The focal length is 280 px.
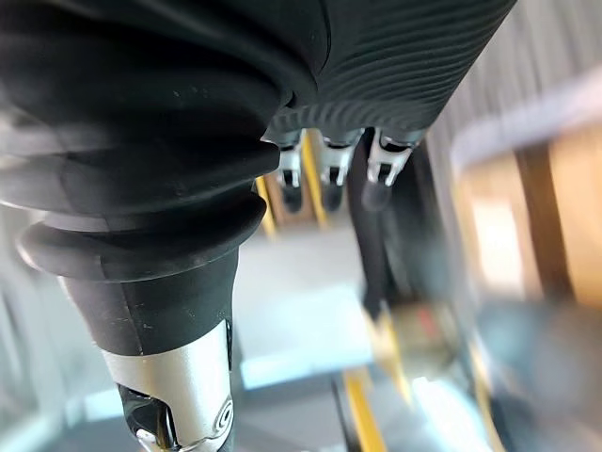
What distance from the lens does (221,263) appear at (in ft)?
0.25

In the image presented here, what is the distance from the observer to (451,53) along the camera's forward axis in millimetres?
64

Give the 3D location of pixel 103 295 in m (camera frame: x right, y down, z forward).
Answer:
(-0.045, 0.014, 0.067)

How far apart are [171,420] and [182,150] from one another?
85 mm

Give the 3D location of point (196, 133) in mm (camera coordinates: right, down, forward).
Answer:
(-19, -20, 56)

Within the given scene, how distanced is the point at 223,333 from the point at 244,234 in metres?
0.04

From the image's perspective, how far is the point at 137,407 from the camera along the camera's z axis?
0.286ft

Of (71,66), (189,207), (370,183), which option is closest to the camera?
(71,66)

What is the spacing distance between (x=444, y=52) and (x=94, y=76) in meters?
0.07

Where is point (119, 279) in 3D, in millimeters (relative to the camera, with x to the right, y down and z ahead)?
(-37, 9, 61)

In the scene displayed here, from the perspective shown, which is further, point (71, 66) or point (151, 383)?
point (151, 383)

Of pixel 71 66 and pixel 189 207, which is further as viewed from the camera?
pixel 189 207

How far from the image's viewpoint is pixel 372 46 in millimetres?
60

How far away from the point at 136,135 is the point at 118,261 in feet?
0.08

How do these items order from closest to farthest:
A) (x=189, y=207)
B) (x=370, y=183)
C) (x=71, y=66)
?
(x=71, y=66)
(x=189, y=207)
(x=370, y=183)

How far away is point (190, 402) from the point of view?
0.297 ft

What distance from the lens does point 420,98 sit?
0.08 meters

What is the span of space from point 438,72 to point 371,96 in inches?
0.66

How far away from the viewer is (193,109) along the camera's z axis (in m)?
0.05

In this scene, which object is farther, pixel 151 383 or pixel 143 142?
pixel 151 383

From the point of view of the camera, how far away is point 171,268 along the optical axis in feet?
0.20

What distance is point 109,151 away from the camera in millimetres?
50
